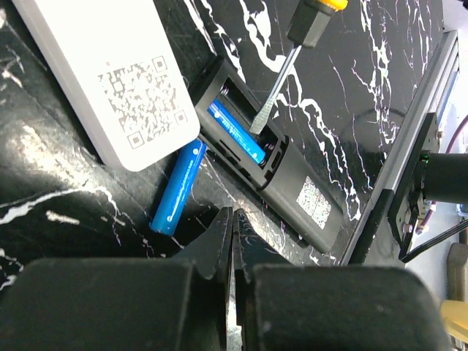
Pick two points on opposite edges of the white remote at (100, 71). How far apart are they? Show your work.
Actual size ≈ 3.8 cm
Edges: (64, 92), (165, 35)
Size in pixels = √((165 − 64)² + (92 − 35)²) = 116 px
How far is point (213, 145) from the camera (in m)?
0.134
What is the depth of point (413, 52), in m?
0.349
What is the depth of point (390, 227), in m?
0.332
